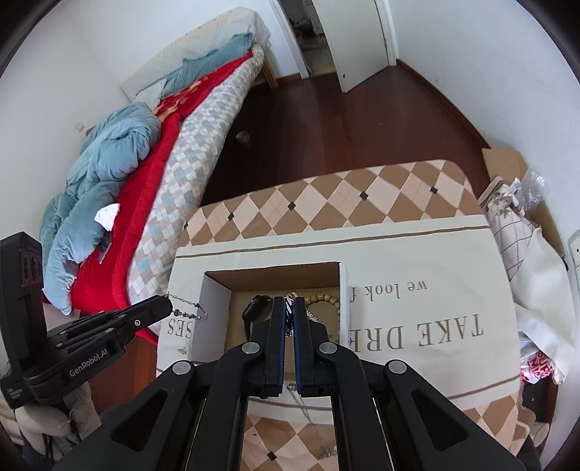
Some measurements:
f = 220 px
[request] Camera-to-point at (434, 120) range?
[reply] 964 mm
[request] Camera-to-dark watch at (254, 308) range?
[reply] 277 mm
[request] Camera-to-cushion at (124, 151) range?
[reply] 545 mm
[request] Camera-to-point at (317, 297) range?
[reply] 284 mm
